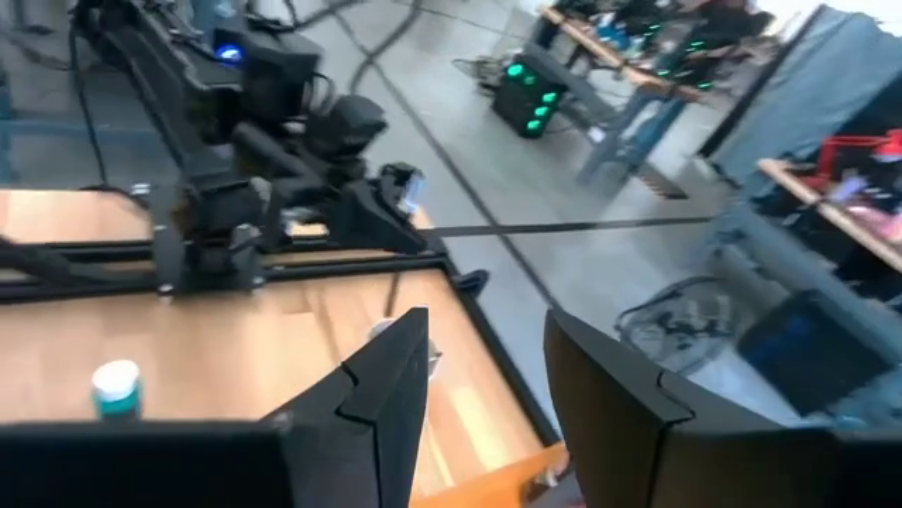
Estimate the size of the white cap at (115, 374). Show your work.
Physical size ≈ 3.3 cm
Opposite edges: (115, 360), (115, 400)
Size in the image = 400 − 360 = 40 px
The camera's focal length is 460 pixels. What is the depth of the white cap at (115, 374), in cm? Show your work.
Depth = focal length × physical size / size in the image = 460 × 3.3 / 40 = 38.0 cm
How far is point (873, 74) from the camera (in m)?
3.017
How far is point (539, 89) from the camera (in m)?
3.510
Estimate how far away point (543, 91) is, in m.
3.480
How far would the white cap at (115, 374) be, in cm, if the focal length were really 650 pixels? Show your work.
Depth = focal length × physical size / size in the image = 650 × 3.3 / 40 = 53.6 cm
